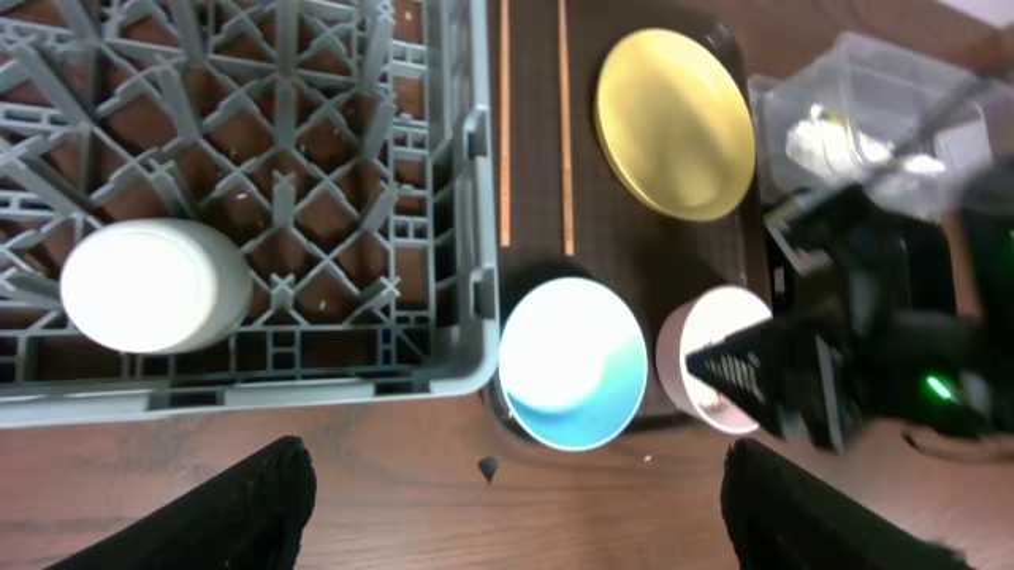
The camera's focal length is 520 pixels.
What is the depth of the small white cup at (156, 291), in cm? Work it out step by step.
True size: about 5.8 cm
Edge pixels: (156, 219), (156, 352)
Size in pixels = 352 - 219 = 133 px
Depth = focal length * true size / size in pixels = 520 * 5.8 / 133 = 22.7 cm
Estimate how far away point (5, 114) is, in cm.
27.7
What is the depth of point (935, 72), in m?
0.56
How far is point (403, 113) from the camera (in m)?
0.37
